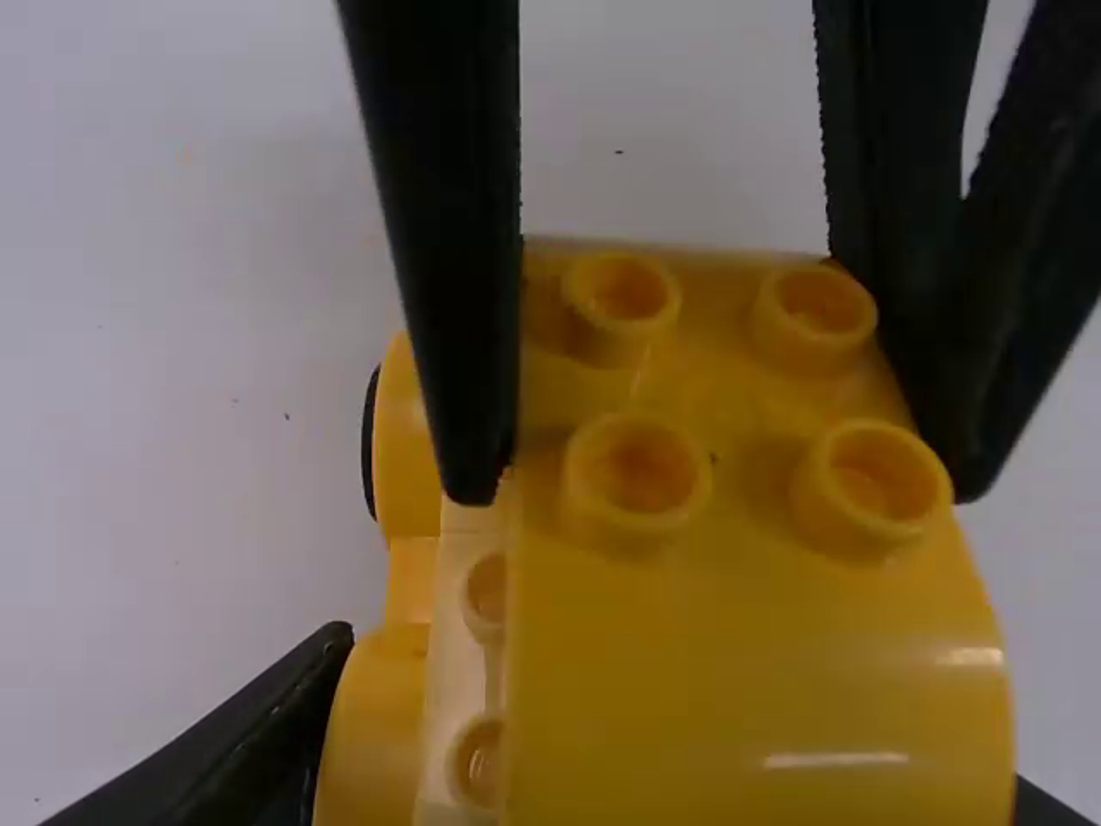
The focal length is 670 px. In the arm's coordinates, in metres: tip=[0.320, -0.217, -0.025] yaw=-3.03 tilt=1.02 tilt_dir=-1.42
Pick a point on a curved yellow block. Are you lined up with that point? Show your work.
Curved yellow block: at (738, 635)
Where the gripper would land if lowered vertically: (568, 663)
Error right in the picture ≈ 0.014 m
Error up in the picture ≈ -0.010 m (as if seen from straight overhead; perspective puts the point's pixel above the landing spot)
Picture right, in the arm's axes = (cos(yaw), sin(yaw)) = (cos(-3.03), sin(-3.03)) = (-0.994, -0.111)
Picture up, in the arm's axes = (-sin(yaw), cos(yaw)) = (0.111, -0.994)
Move = error right × picture right + error up × picture up = 0.014 × (-0.994, -0.111) + (-0.010) × (0.111, -0.994) = (-0.015, 0.008) m
New position = tip + move = (0.320, -0.217) + (-0.015, 0.008) = (0.305, -0.209) m
Length of the move = √((-0.015)² + 0.008²) = 0.017 m
Lined up (within 0.02 m)? 0.017 < 0.02, so yes
